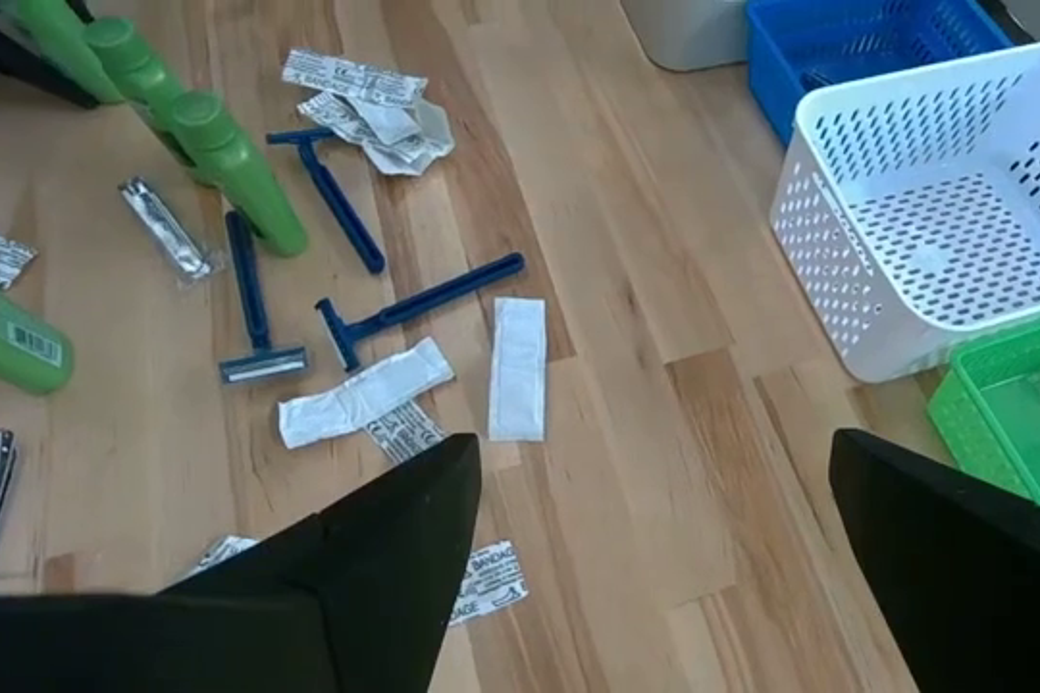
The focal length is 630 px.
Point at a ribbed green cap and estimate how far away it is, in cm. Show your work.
Location: (203, 122)
Edge pixels: (184, 95), (217, 147)
Span in the image = √((217 - 184)² + (147 - 95)²) = 62 px
True span ≈ 2.7 cm
Distance = focal length × true span / span in the image = 630 × 2.7 / 62 = 27.4 cm
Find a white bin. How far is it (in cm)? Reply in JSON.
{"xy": [994, 191], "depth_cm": 40.9}
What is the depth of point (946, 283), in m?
0.375
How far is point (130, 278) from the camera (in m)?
0.349
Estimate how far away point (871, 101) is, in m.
0.339
